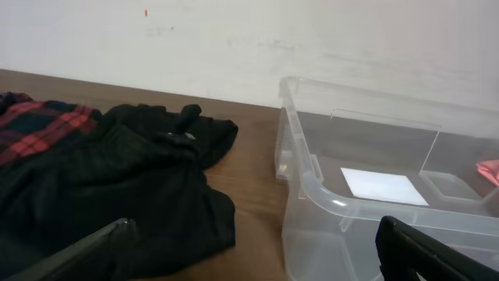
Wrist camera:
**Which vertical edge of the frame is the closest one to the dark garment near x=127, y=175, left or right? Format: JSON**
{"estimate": "left"}

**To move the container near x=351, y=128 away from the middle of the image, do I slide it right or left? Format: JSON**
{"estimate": "right"}

